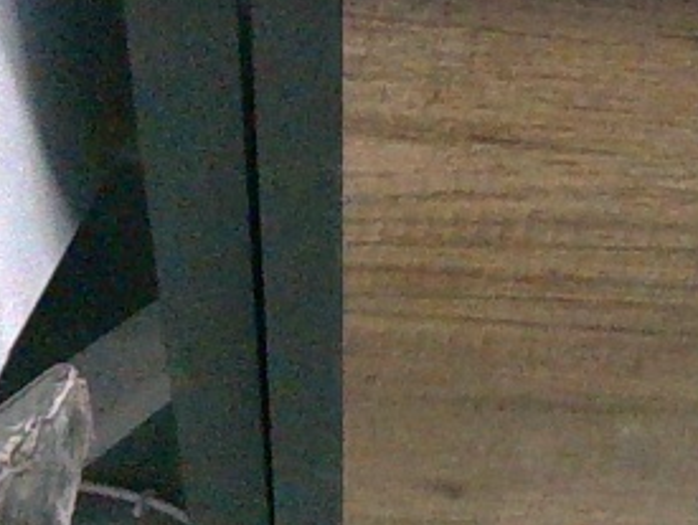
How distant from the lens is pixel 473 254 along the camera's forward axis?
375mm

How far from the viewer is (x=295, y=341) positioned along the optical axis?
1.334 feet

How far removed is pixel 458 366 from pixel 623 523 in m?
0.12

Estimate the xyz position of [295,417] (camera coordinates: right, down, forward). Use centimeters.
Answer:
(-2.2, 6.4, 43.2)

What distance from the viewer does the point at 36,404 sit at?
0.09 m

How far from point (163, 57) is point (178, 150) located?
0.04 m

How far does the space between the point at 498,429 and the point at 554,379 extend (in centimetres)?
3.6

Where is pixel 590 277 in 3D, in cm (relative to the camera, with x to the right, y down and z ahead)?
(9.1, 0.6, 37.8)

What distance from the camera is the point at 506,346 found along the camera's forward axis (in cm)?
40.2

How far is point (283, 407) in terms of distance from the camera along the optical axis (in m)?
0.43

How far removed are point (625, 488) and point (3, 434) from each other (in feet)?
1.30

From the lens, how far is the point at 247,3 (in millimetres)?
326

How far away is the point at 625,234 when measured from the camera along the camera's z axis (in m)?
0.36

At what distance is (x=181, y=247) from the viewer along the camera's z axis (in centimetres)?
38.0

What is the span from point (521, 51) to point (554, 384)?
0.15 meters

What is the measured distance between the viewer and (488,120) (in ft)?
1.12

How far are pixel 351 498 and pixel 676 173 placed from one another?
0.693ft

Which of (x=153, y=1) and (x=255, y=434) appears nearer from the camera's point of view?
(x=153, y=1)

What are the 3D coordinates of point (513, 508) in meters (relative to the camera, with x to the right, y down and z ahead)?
(0.074, 0.110, 0.459)
